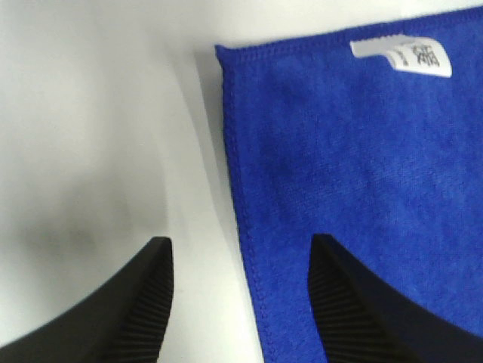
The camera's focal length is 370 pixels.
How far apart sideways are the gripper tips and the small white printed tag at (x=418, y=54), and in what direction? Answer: That's 7.7 centimeters right.
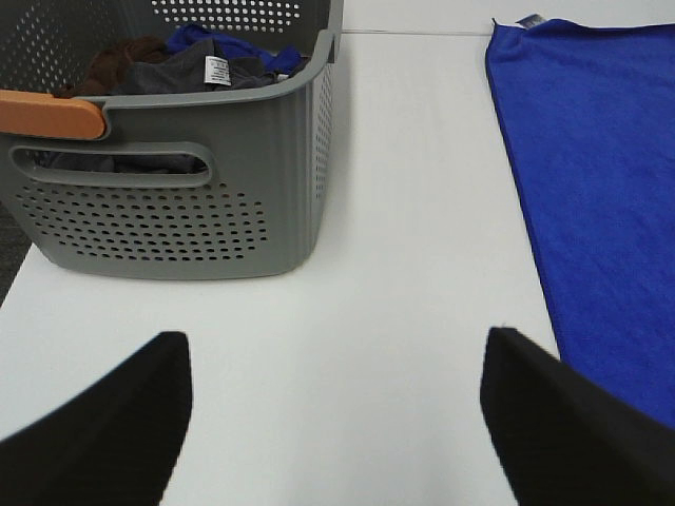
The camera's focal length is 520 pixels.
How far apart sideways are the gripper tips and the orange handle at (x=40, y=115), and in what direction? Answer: That's 15.7 centimeters left.
